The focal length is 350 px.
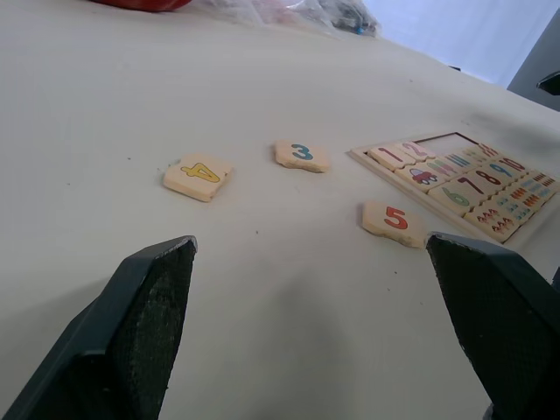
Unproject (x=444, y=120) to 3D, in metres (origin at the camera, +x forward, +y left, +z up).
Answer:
(0.414, -0.196, 0.111)

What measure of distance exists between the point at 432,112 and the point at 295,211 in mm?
333

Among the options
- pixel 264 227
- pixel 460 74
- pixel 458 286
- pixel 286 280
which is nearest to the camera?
pixel 458 286

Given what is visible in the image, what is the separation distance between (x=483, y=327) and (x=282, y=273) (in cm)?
8.1

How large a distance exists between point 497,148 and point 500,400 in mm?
390

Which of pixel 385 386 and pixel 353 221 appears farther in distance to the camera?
pixel 353 221

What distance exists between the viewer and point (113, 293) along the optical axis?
6.4cm

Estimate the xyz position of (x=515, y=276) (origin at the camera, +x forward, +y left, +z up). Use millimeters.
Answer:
(69, -47, -13)

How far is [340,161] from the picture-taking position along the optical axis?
0.246 metres

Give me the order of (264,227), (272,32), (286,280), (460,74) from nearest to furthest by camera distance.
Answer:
(286,280), (264,227), (272,32), (460,74)

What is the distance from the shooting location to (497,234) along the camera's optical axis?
0.700 feet

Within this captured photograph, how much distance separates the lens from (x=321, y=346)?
121mm

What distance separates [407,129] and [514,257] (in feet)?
0.981

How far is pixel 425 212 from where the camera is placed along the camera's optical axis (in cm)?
21.9

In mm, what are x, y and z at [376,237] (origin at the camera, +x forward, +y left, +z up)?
(183, -50, -14)

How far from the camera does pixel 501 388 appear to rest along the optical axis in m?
0.069

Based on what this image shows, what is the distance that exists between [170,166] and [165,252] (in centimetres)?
11.4

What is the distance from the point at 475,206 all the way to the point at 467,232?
0.032 m

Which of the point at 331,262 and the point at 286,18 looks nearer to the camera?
the point at 331,262

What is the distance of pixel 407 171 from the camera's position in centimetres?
25.1

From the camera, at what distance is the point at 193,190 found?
6.52 inches

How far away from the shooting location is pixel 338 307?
0.449 feet

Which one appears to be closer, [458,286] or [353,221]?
[458,286]
